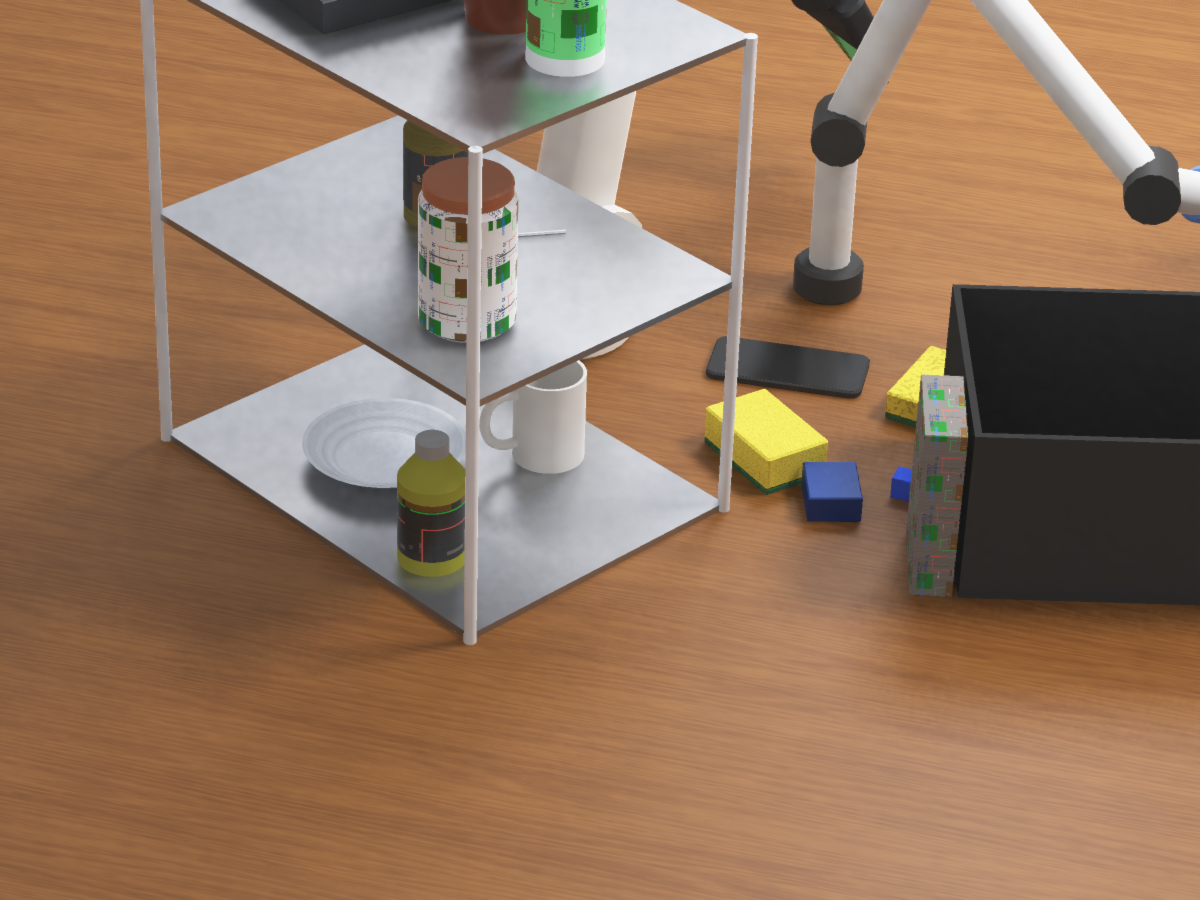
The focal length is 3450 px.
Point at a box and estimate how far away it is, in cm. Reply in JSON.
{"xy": [936, 485], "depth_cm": 299.2}
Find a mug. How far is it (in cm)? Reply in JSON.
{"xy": [545, 421], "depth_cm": 316.0}
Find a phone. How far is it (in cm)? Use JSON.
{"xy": [793, 368], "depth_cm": 335.8}
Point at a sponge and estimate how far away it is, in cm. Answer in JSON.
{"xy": [767, 441], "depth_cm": 318.8}
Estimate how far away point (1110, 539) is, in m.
3.020
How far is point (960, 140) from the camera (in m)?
3.784
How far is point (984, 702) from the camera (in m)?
2.928
